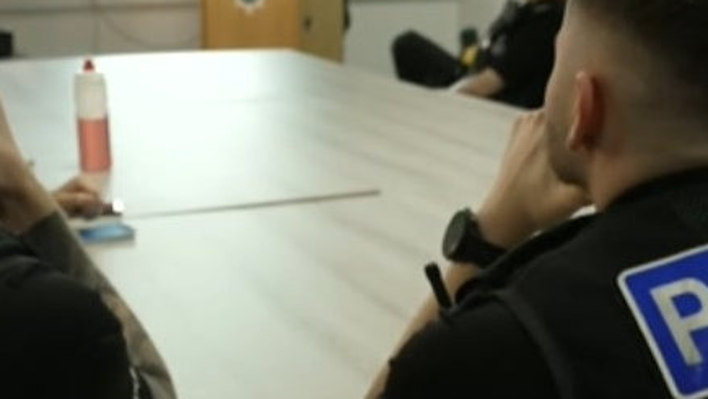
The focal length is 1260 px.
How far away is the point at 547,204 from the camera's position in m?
1.14

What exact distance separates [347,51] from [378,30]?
246mm

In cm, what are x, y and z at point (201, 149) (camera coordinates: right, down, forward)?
(-33, -11, 270)

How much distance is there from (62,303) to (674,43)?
456mm

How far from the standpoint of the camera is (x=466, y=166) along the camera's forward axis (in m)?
2.49

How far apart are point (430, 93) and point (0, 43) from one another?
10.4ft

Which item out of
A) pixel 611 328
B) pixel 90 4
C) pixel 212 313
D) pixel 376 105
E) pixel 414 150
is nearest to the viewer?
pixel 611 328

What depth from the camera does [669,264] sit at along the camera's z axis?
0.83m

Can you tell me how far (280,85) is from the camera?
366 cm

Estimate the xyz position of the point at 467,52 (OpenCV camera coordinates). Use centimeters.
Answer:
(55, -71, 609)

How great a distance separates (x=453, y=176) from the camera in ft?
7.85

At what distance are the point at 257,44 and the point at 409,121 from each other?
12.3 ft

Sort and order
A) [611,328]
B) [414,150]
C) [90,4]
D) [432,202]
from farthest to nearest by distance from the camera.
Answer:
[90,4]
[414,150]
[432,202]
[611,328]

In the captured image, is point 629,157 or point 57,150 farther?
point 57,150

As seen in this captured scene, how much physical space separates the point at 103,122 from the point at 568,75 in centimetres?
167

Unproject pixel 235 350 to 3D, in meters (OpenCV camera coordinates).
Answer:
(-0.14, 0.18, 1.47)

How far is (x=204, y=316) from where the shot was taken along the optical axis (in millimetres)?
1590

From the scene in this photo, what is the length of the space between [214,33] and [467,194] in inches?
182

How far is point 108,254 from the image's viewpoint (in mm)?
1879

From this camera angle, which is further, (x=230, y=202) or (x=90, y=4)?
(x=90, y=4)

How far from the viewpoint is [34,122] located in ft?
9.89

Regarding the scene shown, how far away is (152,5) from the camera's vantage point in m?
7.10
